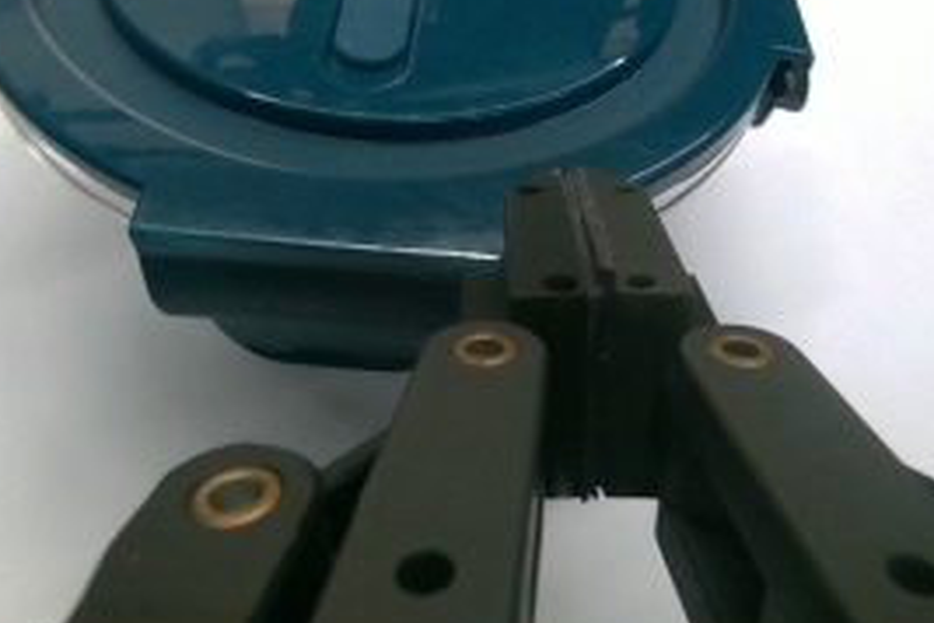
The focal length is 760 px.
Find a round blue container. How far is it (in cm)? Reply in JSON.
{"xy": [372, 19], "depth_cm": 14.5}
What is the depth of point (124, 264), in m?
0.171
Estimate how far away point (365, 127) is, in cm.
12.6
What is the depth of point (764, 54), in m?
0.153
